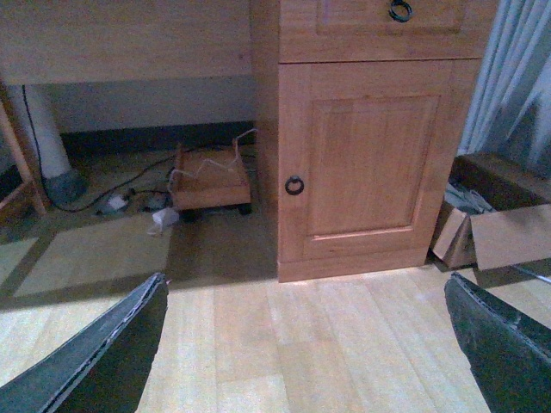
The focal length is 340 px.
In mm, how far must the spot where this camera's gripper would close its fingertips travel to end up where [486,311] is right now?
47

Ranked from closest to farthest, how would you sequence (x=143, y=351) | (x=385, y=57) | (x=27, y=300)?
1. (x=143, y=351)
2. (x=385, y=57)
3. (x=27, y=300)

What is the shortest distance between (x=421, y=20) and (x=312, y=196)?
397mm

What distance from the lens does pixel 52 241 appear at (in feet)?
3.58

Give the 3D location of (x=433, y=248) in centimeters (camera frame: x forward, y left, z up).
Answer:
(90.5, -41.8, -10.0)

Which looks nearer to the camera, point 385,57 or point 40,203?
point 385,57

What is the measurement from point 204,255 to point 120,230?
347mm

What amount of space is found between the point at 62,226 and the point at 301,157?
91.8 cm

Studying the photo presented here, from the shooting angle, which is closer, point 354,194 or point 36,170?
point 354,194

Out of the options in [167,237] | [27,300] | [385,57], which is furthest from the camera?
[167,237]

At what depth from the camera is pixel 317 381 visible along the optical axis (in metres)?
0.65

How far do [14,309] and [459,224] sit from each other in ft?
3.63

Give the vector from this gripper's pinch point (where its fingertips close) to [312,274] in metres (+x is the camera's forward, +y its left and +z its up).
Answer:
(0.757, -0.083, -0.136)

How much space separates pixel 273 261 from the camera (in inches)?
38.53

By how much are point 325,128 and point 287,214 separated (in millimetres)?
207

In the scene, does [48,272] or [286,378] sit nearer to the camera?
[286,378]

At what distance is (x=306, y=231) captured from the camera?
0.80 meters

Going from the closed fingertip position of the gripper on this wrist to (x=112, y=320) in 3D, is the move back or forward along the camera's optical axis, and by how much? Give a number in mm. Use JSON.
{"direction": "back", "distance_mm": 23}

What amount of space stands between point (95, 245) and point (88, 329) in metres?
1.12

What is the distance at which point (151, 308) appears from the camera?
0.09 meters

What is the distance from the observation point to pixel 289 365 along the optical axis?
68.4 centimetres

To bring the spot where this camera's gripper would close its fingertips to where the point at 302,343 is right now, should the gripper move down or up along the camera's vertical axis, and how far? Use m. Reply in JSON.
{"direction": "down", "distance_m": 0.262}

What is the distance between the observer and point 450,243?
86.9cm

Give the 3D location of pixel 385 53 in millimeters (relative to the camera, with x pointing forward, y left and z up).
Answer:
(640, -206, 295)

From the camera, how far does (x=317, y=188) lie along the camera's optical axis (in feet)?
2.51

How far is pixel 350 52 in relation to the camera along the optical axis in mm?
631

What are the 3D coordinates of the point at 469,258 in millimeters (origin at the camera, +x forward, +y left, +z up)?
(894, -509, -126)
